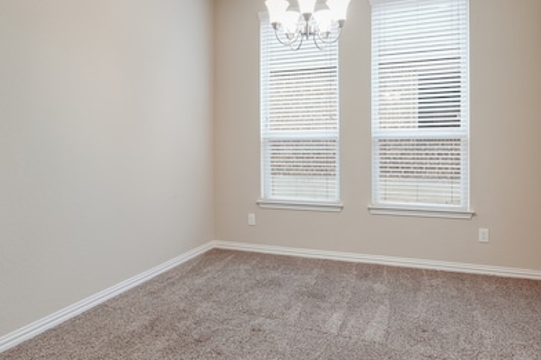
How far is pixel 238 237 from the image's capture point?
419cm

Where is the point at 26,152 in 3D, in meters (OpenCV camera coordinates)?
(-1.46, -0.17, 2.33)

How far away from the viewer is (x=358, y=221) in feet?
12.0

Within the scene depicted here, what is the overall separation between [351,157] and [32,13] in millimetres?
2742

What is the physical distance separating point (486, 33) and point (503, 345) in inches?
97.1

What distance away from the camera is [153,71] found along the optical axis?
10.8 ft

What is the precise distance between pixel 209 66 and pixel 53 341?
2.83 m

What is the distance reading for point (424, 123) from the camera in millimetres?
3348

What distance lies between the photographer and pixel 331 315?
2.60 m

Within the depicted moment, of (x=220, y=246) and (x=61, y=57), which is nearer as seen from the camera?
(x=61, y=57)

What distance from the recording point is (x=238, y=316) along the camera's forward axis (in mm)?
2614

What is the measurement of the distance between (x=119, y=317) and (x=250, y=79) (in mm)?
2535

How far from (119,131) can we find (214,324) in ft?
5.34

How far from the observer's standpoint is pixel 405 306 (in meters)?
2.68

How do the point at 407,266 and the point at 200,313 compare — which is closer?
the point at 200,313

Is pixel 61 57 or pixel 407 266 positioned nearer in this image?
pixel 61 57

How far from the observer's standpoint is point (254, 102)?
3.97 meters

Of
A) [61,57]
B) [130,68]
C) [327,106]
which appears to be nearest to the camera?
[61,57]

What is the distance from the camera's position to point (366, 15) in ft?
11.3

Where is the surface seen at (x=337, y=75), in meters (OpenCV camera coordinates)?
(0.67, -1.05, 3.62)

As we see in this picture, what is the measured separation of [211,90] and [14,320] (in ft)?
8.79

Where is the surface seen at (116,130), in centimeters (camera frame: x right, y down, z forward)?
(-119, -40, 296)

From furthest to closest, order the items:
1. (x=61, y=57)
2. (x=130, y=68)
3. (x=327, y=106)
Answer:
1. (x=327, y=106)
2. (x=130, y=68)
3. (x=61, y=57)
